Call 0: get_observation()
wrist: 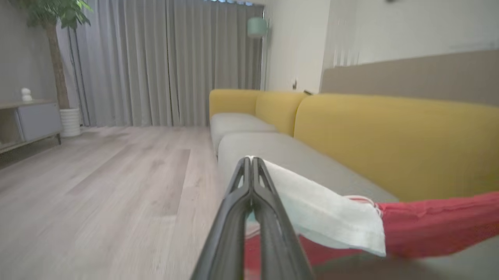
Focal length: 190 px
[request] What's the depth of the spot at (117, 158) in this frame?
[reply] ~1.79 m.
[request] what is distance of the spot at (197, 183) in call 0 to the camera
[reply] ~1.40 m.
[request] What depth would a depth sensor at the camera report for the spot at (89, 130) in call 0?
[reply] ~2.77 m.
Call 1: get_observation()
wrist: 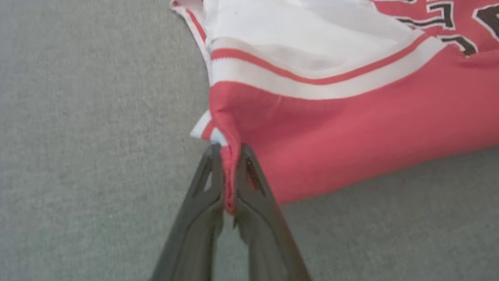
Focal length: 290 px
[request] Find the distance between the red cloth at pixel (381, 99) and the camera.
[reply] ~0.15 m.
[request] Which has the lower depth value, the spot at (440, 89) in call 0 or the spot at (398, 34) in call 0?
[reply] The spot at (440, 89) in call 0.
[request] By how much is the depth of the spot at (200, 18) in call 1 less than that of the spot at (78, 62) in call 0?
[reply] 2.56 m.
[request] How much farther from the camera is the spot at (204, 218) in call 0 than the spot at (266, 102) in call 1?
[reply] 0.91 m.
